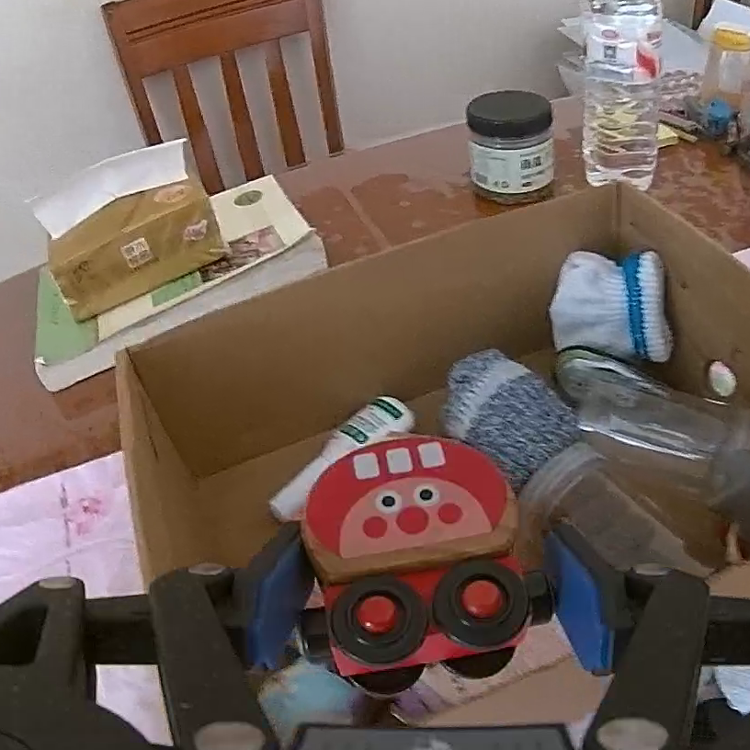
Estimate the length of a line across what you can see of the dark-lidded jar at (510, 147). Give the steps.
Actual size: about 6.9 cm
Endpoints: (468, 149), (553, 146)
Size in pixels = sqrt((553 - 468)^2 + (149 - 146)^2) = 85 px
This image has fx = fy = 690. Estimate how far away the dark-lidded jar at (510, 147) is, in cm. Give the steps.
Distance = focal length * actual size / size in pixels = 690 * 6.9 / 85 = 56.0 cm
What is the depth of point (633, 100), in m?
0.491
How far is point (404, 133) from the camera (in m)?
1.351
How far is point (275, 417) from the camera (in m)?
0.367
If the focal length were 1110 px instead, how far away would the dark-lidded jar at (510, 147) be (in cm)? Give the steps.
Distance = focal length * actual size / size in pixels = 1110 * 6.9 / 85 = 90.1 cm
